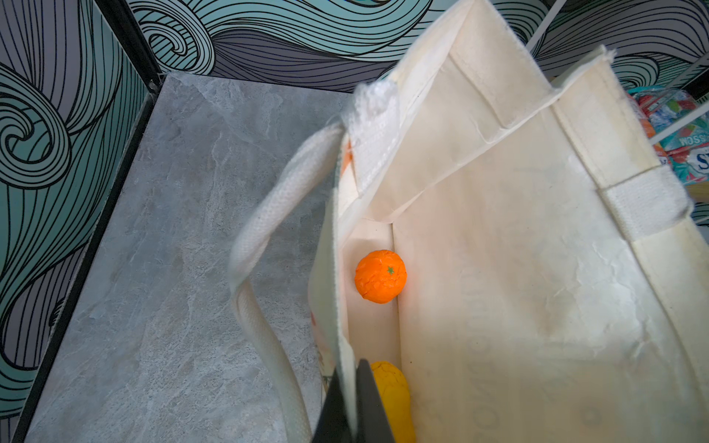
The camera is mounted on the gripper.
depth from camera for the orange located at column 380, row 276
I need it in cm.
Maybe 32.2 cm.

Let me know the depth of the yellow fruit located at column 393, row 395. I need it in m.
Estimated at 0.280 m.

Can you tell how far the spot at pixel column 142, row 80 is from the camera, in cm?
Roughly 49.0 cm.

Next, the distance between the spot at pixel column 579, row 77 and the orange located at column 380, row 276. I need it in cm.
Somewhere around 24.6 cm.

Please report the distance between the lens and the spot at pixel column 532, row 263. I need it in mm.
219 mm from the camera.

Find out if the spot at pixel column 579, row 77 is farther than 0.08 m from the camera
Yes

